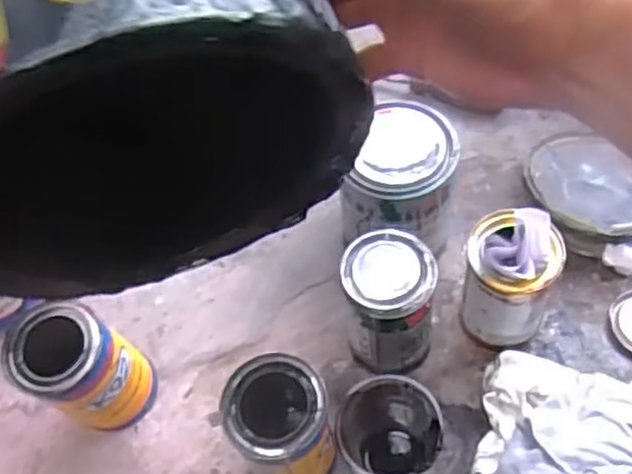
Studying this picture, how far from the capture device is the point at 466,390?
60.7 centimetres

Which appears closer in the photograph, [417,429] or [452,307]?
[417,429]

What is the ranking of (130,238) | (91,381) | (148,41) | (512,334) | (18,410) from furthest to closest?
(18,410) > (512,334) > (91,381) > (130,238) > (148,41)

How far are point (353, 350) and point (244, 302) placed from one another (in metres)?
0.12

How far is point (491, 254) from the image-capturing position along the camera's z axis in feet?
1.71

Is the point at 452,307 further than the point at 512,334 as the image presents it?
Yes

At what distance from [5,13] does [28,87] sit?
20mm

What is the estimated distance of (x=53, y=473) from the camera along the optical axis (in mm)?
618

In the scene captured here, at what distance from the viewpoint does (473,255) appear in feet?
1.77

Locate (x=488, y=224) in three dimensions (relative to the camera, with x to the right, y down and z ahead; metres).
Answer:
(0.134, -0.010, 0.543)

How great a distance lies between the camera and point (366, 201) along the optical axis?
0.59 m

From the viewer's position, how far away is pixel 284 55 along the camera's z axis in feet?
0.71

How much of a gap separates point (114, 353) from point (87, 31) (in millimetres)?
412

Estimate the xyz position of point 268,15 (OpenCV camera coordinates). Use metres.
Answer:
(-0.013, -0.062, 0.197)

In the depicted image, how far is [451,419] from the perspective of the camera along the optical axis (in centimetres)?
59.5

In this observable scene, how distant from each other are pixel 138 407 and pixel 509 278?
0.33 meters

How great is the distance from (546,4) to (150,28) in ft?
0.44

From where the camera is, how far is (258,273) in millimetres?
691

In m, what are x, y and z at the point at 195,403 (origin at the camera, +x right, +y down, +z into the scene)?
(-0.106, 0.147, 0.628)

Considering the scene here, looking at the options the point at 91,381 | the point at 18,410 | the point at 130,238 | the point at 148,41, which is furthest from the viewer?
the point at 18,410

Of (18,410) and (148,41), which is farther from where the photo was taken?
(18,410)

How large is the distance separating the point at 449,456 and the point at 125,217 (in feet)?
1.29

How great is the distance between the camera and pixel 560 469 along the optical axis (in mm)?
473
